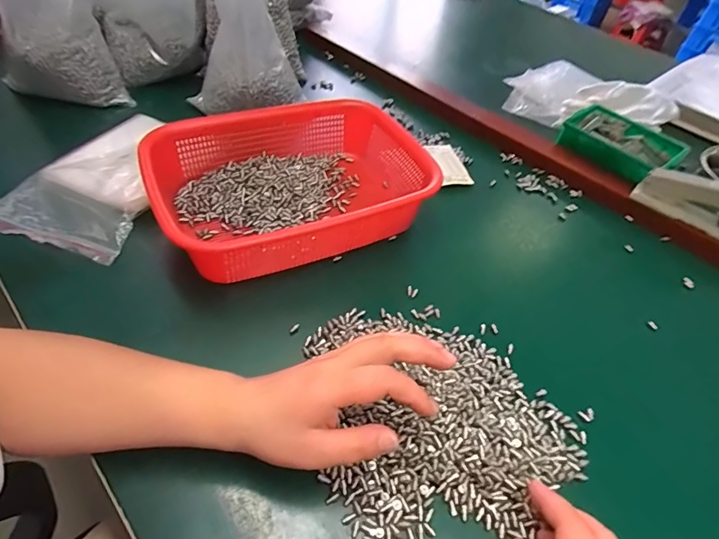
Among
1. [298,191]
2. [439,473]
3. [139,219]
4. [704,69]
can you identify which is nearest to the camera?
[439,473]

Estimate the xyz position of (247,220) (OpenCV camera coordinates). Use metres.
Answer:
(-0.124, -0.054, 0.476)

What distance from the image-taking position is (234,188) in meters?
0.497

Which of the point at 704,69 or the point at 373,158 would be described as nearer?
the point at 373,158

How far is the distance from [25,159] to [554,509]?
35.04 inches

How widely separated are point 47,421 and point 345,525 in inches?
8.18

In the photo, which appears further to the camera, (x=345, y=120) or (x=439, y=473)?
(x=345, y=120)

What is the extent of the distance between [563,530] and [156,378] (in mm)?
277

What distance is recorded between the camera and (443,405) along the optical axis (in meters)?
0.346

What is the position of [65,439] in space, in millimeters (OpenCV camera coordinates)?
(-194, 112, 283)

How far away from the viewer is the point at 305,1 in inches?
33.46

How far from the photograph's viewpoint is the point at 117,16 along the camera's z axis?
2.075 feet

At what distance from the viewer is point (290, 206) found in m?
0.494

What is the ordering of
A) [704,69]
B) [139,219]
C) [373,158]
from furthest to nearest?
[704,69] → [373,158] → [139,219]

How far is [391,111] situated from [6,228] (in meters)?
0.523

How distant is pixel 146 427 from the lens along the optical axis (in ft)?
0.922

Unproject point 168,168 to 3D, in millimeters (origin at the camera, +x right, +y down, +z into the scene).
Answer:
(-210, -111, 472)

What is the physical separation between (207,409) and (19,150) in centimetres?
70.6

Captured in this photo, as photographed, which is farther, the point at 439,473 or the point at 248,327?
the point at 248,327

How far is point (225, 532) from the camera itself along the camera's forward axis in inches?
11.17

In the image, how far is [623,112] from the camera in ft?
2.286

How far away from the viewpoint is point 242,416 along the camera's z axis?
0.270m

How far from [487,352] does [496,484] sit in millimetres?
116
